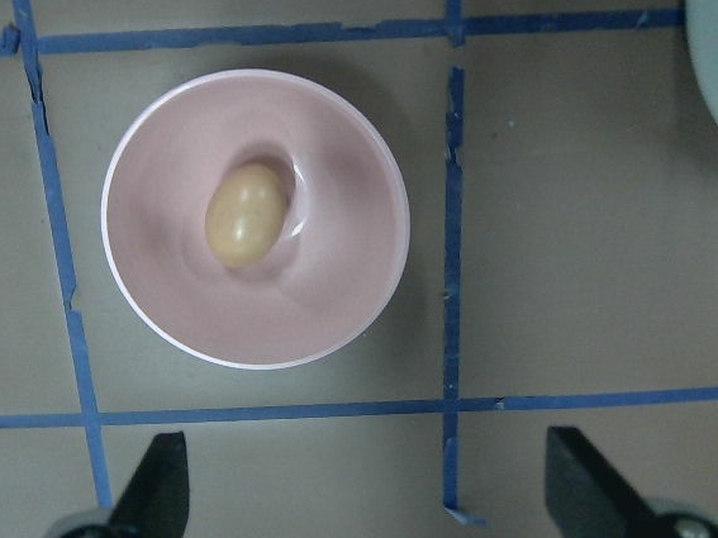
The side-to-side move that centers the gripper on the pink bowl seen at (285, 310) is 3.1 centimeters to the left.
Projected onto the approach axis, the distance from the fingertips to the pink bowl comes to 17.5 centimeters.
